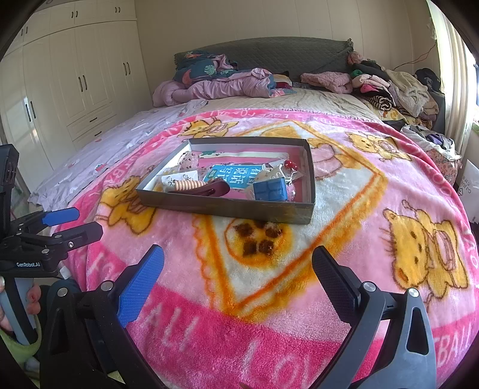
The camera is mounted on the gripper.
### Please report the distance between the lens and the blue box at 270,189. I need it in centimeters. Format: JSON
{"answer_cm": 24.0}

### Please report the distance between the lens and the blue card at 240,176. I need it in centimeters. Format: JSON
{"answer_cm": 35.2}

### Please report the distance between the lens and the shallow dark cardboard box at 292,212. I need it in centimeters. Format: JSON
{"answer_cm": 24.0}

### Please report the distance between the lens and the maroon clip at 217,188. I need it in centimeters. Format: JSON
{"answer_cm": 30.3}

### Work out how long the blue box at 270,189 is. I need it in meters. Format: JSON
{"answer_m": 0.043}

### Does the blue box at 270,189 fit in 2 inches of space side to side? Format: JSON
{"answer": true}

